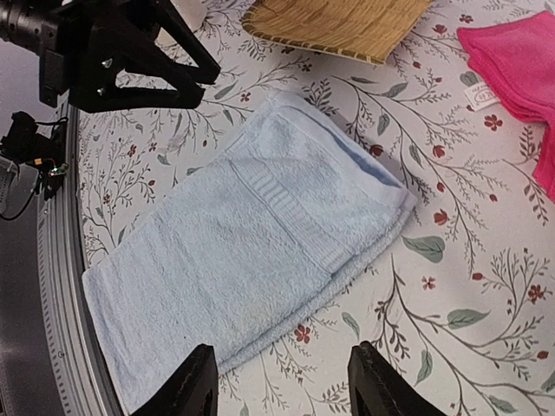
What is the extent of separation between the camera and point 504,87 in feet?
0.614

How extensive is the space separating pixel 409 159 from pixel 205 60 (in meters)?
0.173

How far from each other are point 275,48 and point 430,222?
0.264 meters

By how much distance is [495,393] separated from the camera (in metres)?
0.141

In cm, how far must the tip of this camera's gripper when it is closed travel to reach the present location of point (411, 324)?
13.4

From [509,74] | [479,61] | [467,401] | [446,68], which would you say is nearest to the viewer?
[467,401]

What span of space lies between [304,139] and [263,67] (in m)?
0.126

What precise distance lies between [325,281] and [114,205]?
11.62 inches

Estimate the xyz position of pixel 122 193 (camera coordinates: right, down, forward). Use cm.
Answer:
(-20.6, -1.6, 35.4)

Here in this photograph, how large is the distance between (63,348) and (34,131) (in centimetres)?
40.6

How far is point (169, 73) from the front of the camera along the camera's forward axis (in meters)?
0.151

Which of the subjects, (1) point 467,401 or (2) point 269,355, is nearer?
(1) point 467,401

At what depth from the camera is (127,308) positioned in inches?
11.05

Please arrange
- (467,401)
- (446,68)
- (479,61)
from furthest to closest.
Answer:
(446,68) > (479,61) > (467,401)

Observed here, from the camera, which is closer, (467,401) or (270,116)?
(467,401)

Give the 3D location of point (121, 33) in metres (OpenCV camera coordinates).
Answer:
(-0.084, -0.092, 0.124)

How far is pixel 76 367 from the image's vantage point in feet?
1.000

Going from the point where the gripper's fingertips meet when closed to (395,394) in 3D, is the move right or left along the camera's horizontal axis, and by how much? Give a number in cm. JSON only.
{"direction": "right", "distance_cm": 2.8}

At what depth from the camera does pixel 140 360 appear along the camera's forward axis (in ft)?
0.833

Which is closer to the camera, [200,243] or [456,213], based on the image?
[456,213]

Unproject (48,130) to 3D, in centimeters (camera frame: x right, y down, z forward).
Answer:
(-60.1, -19.7, 59.1)

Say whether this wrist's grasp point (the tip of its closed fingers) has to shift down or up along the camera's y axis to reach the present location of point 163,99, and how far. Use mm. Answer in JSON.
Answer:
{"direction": "up", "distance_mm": 118}

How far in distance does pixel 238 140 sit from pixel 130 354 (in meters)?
0.255

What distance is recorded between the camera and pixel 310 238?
0.769 feet

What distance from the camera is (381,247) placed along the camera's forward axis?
0.211m

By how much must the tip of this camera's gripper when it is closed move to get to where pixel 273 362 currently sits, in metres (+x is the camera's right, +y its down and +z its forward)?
(-0.006, 0.073, 0.121)

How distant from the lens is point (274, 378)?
0.210m
